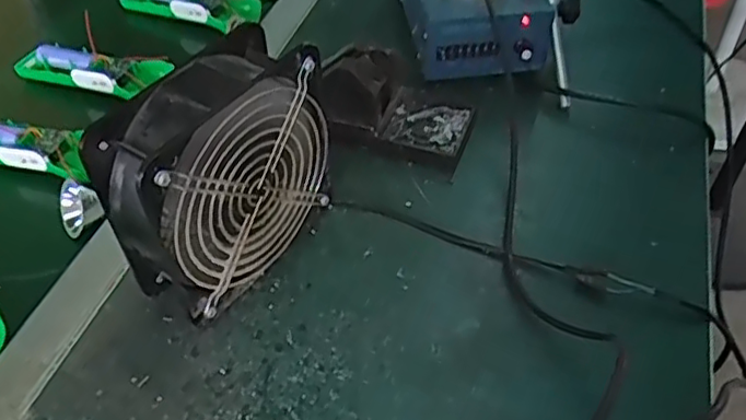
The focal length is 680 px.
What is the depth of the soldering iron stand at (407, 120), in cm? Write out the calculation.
Opposite edges: (322, 76), (471, 132)
Actual size ≈ 12.5 cm
Size in pixels = √((471 - 322)² + (132 - 76)²) = 159 px
Distance from the camera = focal length × actual size / size in pixels = 680 × 12.5 / 159 = 53.5 cm
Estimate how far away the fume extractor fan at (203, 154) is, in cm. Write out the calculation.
Opposite edges: (98, 198), (319, 52)
Actual size ≈ 16.8 cm
Size in pixels = √((319 - 98)² + (198 - 52)²) = 265 px
Distance from the camera = focal length × actual size / size in pixels = 680 × 16.8 / 265 = 43.1 cm
